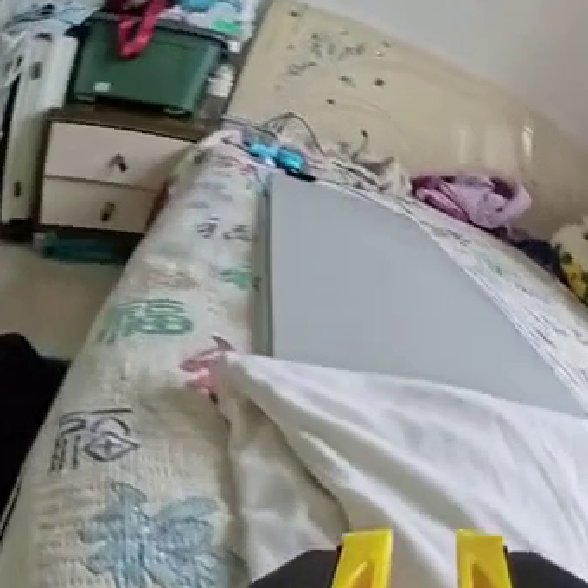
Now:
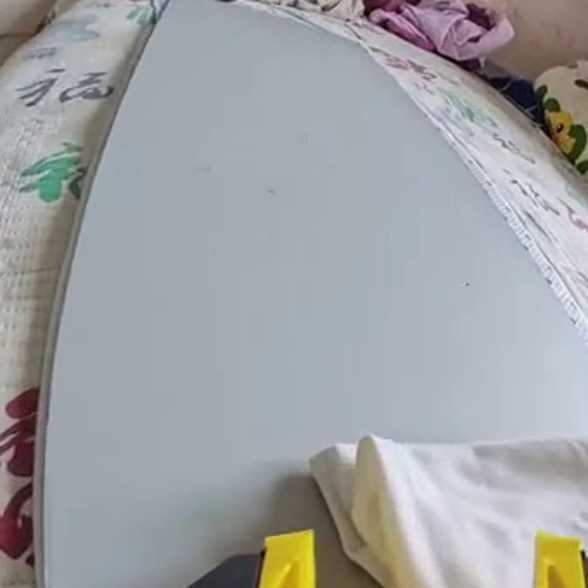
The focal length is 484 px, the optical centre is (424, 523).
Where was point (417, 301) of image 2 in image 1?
[458, 361]
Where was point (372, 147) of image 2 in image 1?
[427, 286]
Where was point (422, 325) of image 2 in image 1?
[461, 371]
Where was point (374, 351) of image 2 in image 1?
[433, 376]
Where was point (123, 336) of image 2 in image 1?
[305, 345]
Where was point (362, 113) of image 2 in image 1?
[418, 266]
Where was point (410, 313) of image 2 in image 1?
[454, 365]
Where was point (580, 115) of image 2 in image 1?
out of view
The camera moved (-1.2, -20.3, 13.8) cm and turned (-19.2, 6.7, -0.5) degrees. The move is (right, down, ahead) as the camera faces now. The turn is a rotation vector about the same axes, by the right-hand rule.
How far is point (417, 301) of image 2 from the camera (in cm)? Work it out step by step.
Same point in image 1: (458, 361)
Lens distortion: too large to triangulate
Depth by eye ≈ 31.6 cm
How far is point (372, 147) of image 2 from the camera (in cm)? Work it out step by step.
Same point in image 1: (427, 286)
Lens distortion: too large to triangulate
Depth by eye ≈ 42.7 cm
